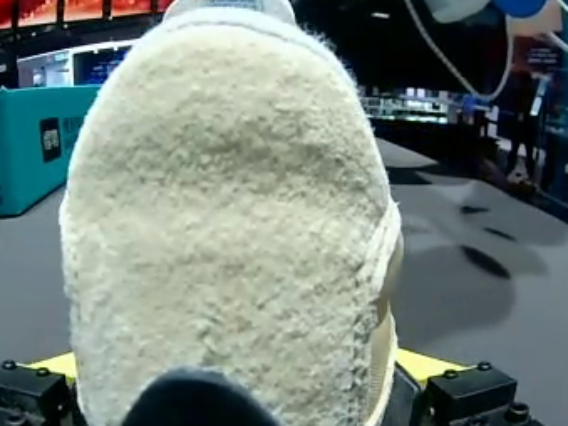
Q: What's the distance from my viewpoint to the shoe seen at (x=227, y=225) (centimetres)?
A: 5.3 centimetres
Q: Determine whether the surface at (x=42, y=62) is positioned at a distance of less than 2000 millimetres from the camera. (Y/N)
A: N
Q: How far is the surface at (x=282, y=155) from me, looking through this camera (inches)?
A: 2.1 inches
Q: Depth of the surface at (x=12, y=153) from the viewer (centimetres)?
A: 29.3 centimetres
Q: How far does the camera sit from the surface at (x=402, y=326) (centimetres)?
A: 17.0 centimetres
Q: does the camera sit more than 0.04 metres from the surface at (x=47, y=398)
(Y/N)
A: Y
